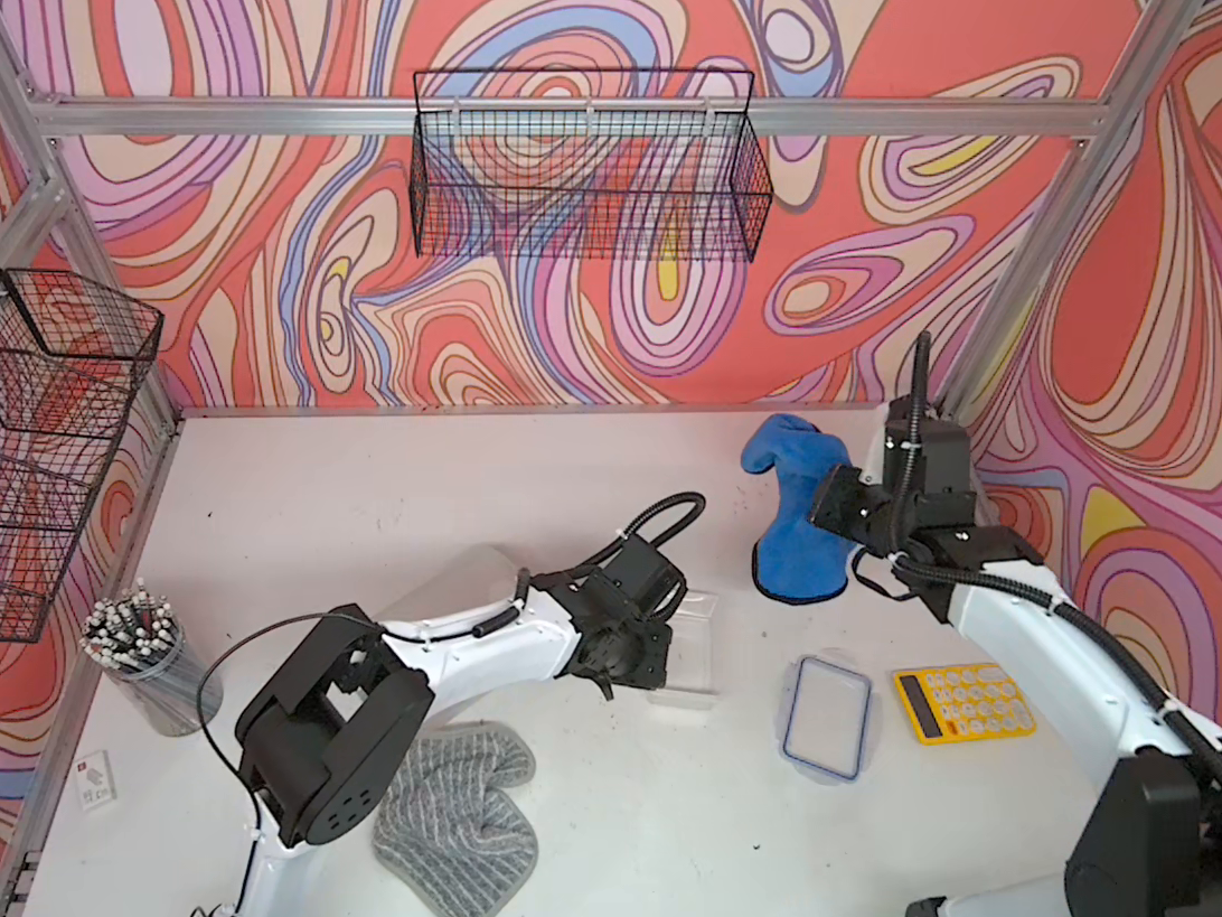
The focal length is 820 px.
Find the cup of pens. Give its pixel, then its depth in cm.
(147, 637), 78.5 cm
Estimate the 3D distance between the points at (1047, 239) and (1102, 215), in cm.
7.1
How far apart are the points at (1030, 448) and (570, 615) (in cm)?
77.5
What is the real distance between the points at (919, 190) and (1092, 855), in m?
0.801
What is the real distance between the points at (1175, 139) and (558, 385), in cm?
75.8
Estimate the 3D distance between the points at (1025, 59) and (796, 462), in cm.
50.5
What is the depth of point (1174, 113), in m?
0.845
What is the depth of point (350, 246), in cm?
105.3
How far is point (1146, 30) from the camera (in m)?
0.842
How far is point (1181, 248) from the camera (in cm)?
82.9
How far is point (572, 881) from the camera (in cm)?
81.7
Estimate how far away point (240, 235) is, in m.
1.038
